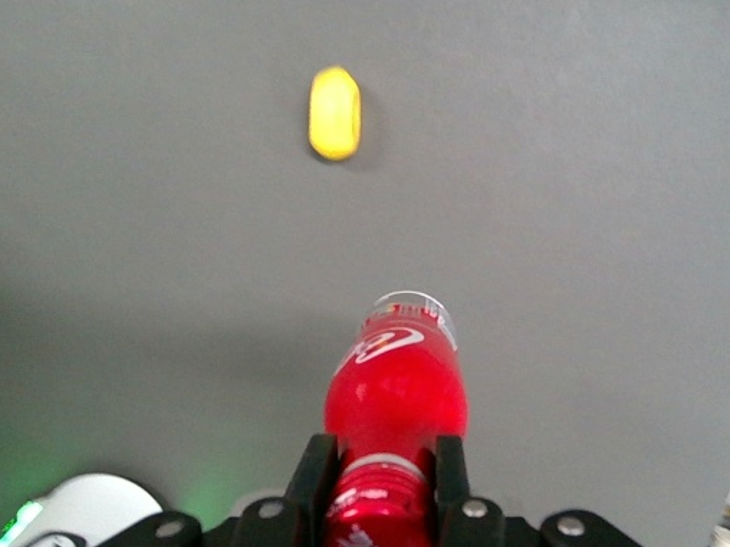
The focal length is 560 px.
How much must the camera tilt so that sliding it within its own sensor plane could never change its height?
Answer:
12°
